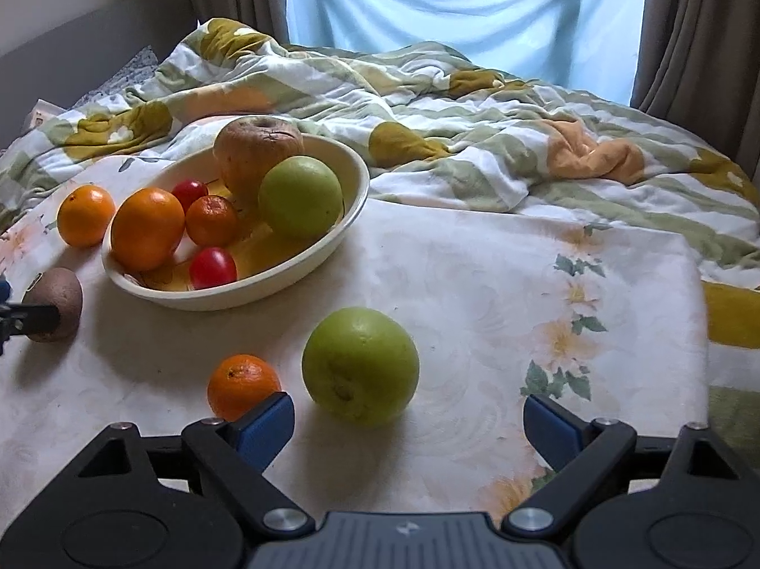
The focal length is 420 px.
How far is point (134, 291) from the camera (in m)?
0.203
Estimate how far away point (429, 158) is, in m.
0.651
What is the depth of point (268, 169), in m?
0.273
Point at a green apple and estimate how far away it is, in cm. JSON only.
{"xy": [361, 360], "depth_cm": 16.4}
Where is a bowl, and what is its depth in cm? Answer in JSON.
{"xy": [345, 163], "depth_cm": 30.0}
